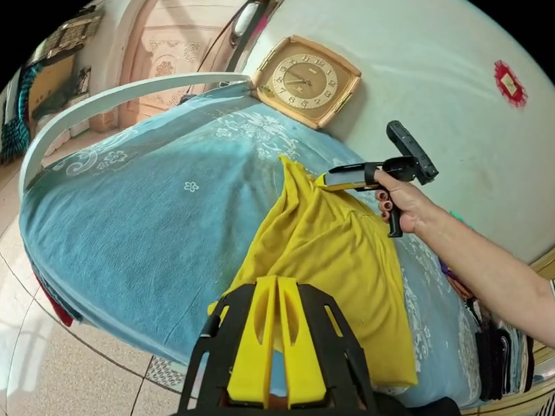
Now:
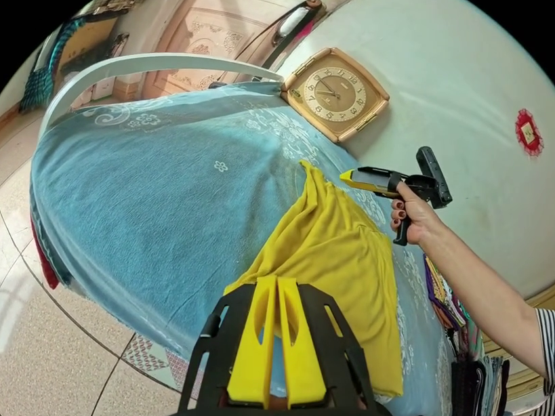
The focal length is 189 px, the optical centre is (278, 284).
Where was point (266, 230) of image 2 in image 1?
[245, 240]
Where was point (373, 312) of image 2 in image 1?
[374, 302]
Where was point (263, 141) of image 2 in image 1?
[235, 147]
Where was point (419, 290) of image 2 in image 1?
[429, 265]
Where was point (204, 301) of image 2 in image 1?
[190, 325]
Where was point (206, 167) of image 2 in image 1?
[176, 191]
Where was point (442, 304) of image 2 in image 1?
[457, 276]
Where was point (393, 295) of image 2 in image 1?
[398, 278]
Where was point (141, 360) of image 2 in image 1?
[164, 376]
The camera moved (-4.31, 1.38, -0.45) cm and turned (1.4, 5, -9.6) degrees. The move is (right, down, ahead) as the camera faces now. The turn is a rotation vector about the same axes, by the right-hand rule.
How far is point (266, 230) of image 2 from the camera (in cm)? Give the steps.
Match in image 1: (245, 240)
Lens distortion: small
Without the rotation = (245, 240) rotated by (-1.4, -5, 9.6) degrees = (236, 238)
Disparity in x = 236 − 266 = -30 px
Pixels from centre = 236 − 278 = -42 px
Depth = (focal length × move right − pixels from centre × move ahead) ÷ disparity = (189 × (-4.31) − (-42) × (-0.45)) ÷ (-30) = (-814.59 − 18.9) ÷ (-30) = -833.49 ÷ (-30) = 27.8 cm
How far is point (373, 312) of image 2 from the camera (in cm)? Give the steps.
Match in image 1: (374, 302)
Lens distortion: too large to triangulate
Estimated depth ≈ 32.1 cm
